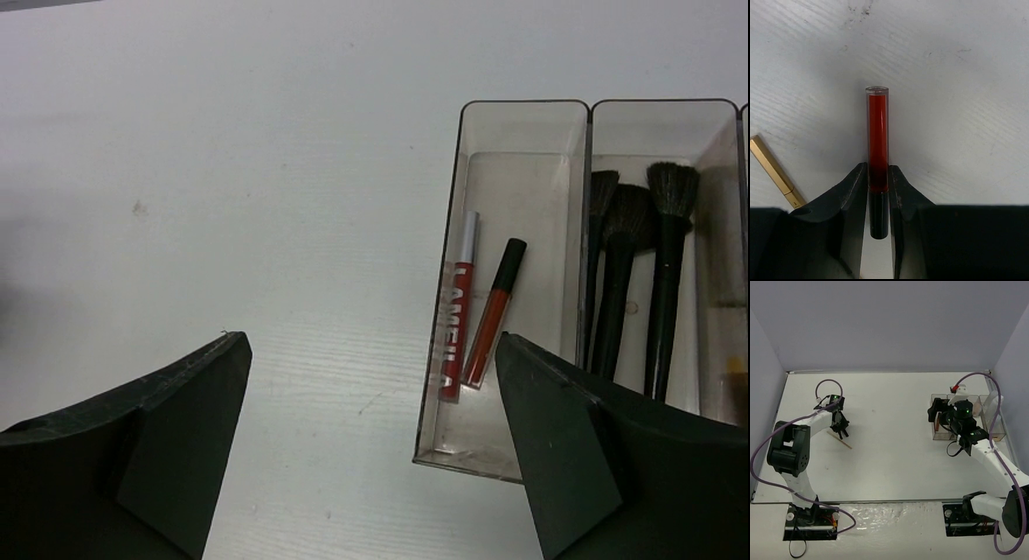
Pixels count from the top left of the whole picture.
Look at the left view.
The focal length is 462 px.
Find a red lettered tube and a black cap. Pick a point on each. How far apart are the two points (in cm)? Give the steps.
Red lettered tube: at (456, 314), depth ≈ 30.5 cm
Black cap: at (508, 266), depth ≈ 30.9 cm
Difference in the image plane ≈ 4.8 cm
Depth difference = 30.9 − 30.5 = 0.4 cm
Straight-line distance = √(difference in the image plane² + depth difference²) = √(4.8² + 0.4²) = 4.8 cm
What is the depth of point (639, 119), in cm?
28.5
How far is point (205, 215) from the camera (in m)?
0.394
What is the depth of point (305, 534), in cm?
29.9
